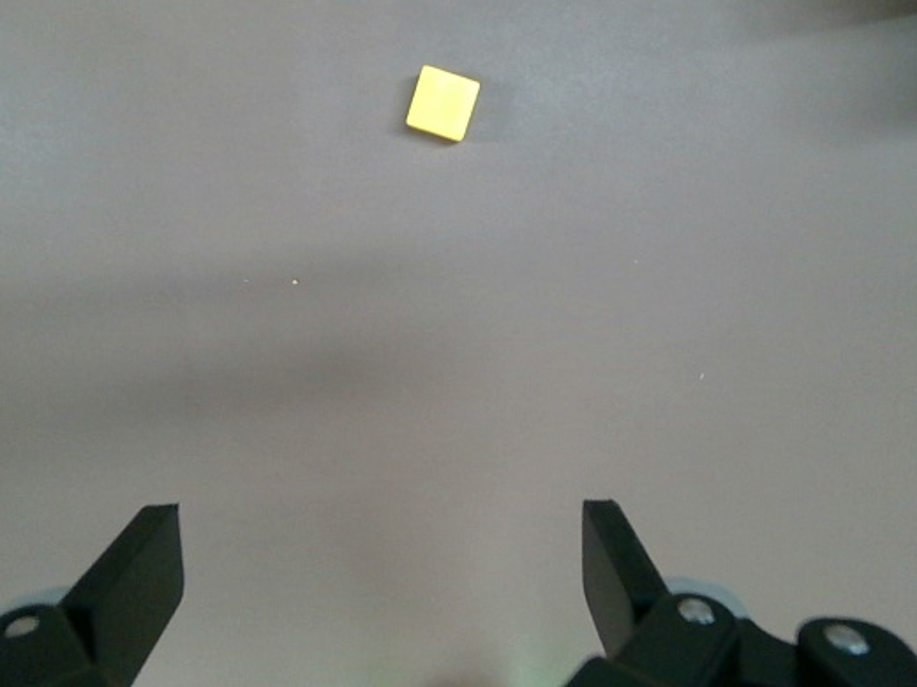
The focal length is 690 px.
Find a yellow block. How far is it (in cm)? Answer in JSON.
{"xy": [445, 97], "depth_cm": 56.0}
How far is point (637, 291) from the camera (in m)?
0.631
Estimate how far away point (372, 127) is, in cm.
61.0
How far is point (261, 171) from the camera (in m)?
0.618
